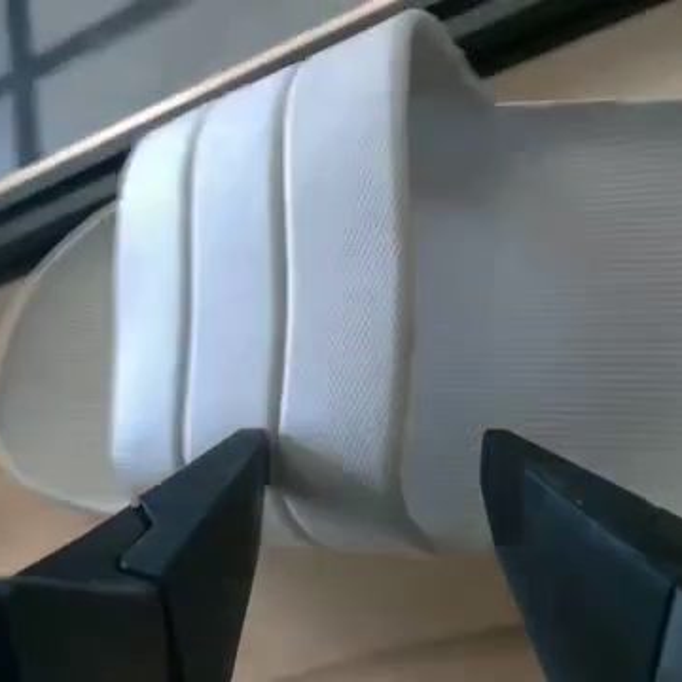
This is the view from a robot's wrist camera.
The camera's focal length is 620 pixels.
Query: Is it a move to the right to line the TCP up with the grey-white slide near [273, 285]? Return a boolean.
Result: false
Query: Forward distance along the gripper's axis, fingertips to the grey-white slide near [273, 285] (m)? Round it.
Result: roughly 0.02 m
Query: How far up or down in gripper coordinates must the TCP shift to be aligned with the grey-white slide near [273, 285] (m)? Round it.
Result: up: 0.03 m
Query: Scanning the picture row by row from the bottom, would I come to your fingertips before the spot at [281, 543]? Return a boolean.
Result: false
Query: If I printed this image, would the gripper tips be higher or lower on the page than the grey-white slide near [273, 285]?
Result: lower
